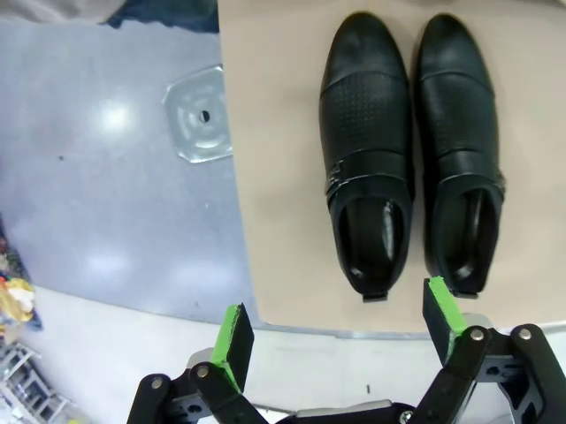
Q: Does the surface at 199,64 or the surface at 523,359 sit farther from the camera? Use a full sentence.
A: Of the surface at 199,64 and the surface at 523,359, the one with the larger depth is the surface at 199,64.
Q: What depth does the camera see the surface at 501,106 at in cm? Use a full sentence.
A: The camera sees the surface at 501,106 at a depth of 26.5 cm.
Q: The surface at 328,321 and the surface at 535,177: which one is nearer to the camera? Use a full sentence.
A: Between the surface at 328,321 and the surface at 535,177, the one more in the foreground is the surface at 535,177.
